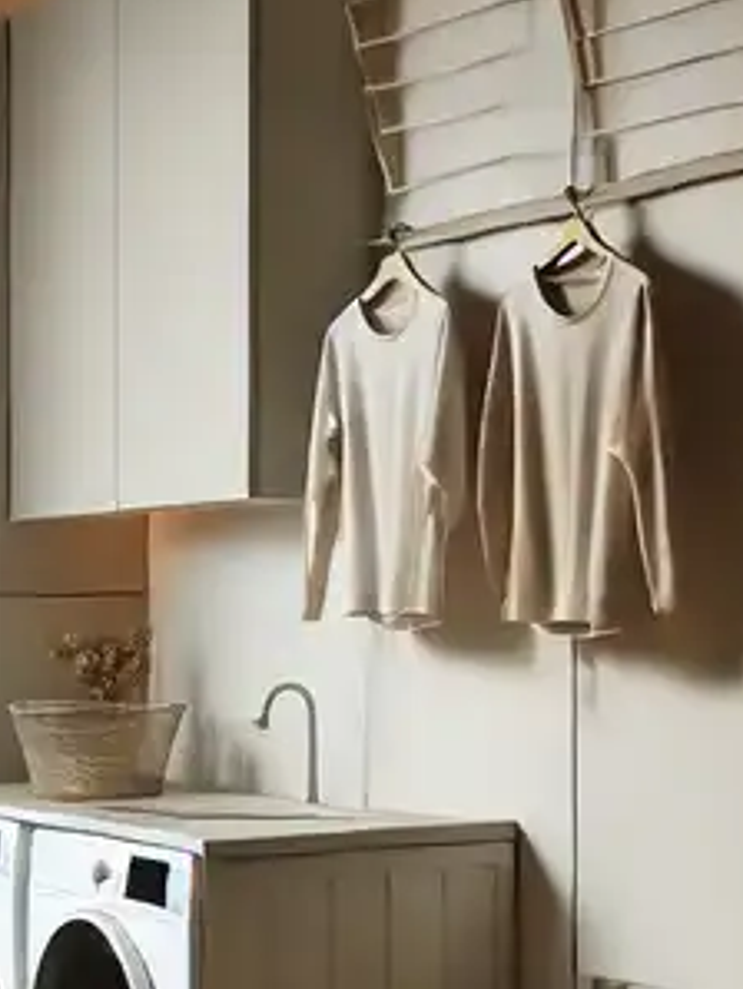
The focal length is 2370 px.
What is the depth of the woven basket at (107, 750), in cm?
433.6
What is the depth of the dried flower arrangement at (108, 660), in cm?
474.6
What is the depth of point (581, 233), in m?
3.67
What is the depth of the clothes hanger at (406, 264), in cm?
400.8
